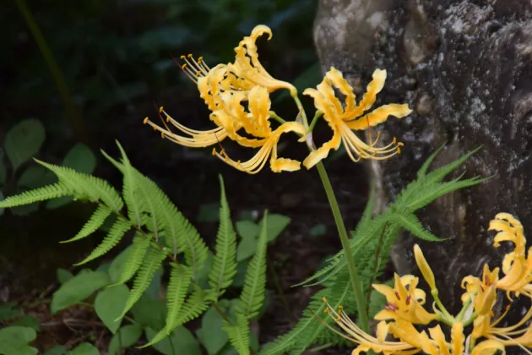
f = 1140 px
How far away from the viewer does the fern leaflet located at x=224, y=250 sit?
roughly 103.6 centimetres
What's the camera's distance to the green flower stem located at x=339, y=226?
roughly 84.4 centimetres
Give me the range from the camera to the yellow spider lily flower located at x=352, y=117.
roughly 81.0 centimetres
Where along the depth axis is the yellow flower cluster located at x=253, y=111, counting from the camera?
roughly 80.3 centimetres
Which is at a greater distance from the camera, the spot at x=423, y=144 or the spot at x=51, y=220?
the spot at x=51, y=220
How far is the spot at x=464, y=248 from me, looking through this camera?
roughly 105.2 centimetres
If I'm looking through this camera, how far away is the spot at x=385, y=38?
roughly 110.5 centimetres
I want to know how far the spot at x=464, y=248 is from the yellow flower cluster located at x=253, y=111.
roughly 33.3 centimetres
